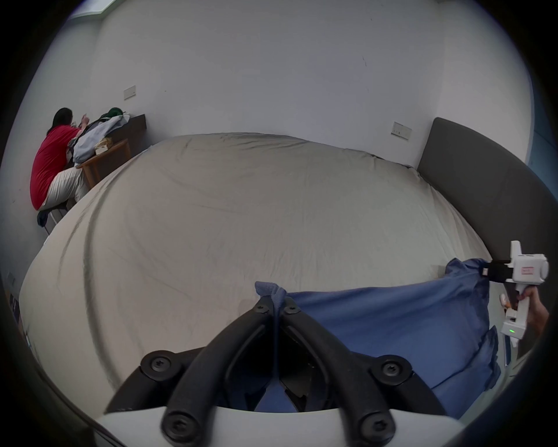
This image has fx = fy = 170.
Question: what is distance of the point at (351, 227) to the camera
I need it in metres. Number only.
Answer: 0.381

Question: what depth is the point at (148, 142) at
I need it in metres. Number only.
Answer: 1.028

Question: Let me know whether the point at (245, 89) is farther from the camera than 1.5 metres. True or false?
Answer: False.

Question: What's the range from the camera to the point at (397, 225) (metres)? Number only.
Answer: 0.409

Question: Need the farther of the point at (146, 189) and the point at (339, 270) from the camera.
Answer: point at (146, 189)

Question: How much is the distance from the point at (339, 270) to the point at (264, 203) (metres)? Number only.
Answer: 0.241

